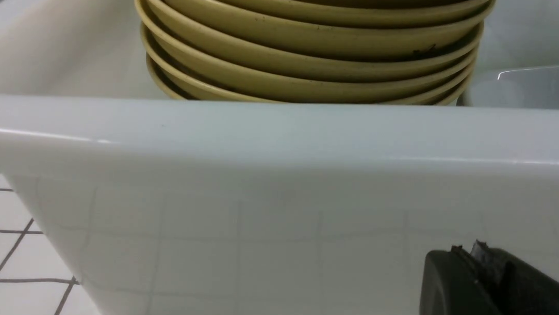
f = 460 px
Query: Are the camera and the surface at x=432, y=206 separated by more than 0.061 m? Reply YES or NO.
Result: YES
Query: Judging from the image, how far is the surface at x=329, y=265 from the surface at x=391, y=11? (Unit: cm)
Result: 10.6 cm
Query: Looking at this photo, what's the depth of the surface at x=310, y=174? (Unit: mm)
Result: 114 mm
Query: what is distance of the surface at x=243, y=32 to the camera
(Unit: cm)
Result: 20.3 cm
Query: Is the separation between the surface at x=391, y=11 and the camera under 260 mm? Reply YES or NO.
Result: YES
